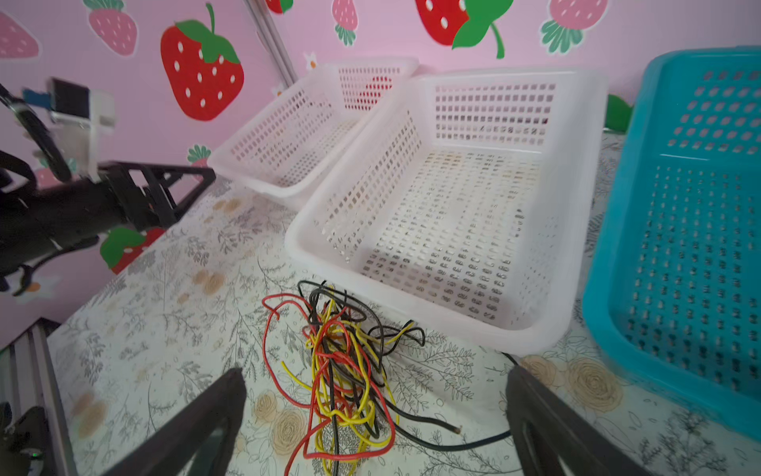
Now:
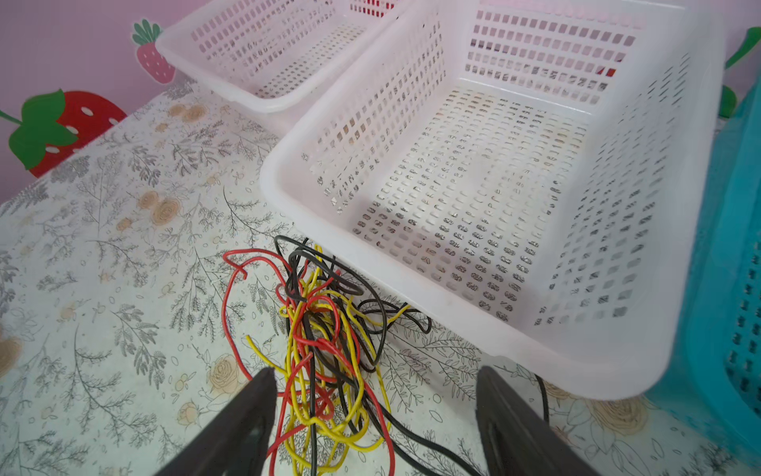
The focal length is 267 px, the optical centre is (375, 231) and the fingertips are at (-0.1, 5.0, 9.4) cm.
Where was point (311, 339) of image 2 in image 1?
[328, 353]
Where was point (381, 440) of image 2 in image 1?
[392, 436]
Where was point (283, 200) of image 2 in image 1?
[304, 256]
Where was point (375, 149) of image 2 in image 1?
[371, 209]
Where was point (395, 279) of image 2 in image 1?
[396, 303]
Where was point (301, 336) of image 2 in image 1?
[320, 352]
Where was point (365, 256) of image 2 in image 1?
[371, 288]
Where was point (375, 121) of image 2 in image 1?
[368, 188]
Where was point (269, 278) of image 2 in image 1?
[297, 323]
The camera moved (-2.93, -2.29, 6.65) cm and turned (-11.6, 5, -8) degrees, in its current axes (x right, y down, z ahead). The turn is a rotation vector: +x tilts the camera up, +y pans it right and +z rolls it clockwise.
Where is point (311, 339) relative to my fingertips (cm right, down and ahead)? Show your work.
Same point in image 1: (328, 353)
Lens distortion: small
Without the rotation = (328, 353) rotated by (11.6, -5, 8) degrees = (295, 286)
Shift in y = 286 - 339 = -53 px
Pixels from centre = 286 - 231 = 55 px
Depth = (focal length * move down - pixels from centre * move ahead) / shift = (267 * (-2.29) - 55 * 6.65) / (-53) = (-611.43 - 365.75) / (-53) = -977.18 / (-53) = 18.4 cm
Right of the camera: about -4.4 cm
Down from the camera: about 7.0 cm
From the fingertips = (right, down, depth) - fingertips = (-4.4, 7.0, 18.4) - (-0.1, 5.0, 9.4) = (-4.3, 2.0, 9.0) cm
Between the fingers? no
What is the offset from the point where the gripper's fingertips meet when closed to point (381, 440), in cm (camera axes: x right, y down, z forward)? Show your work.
Same point in image 1: (392, 436)
Lens distortion: small
Without the rotation = (392, 436) rotated by (11.6, -5, 8) degrees = (346, 360)
Shift in y = 360 - 440 = -80 px
Pixels from centre = 360 - 231 = 129 px
Depth = (focal length * move down - pixels from centre * move ahead) / shift = (267 * (-2.29) - 129 * 6.65) / (-80) = (-611.43 - 857.85) / (-80) = -1469.28 / (-80) = 18.4 cm
Right of the camera: about 0.4 cm
Down from the camera: about 13.5 cm
From the fingertips = (right, down, depth) - fingertips = (0.4, 13.5, 18.4) - (-0.1, 5.0, 9.4) = (0.5, 8.5, 9.0) cm
Between the fingers? no
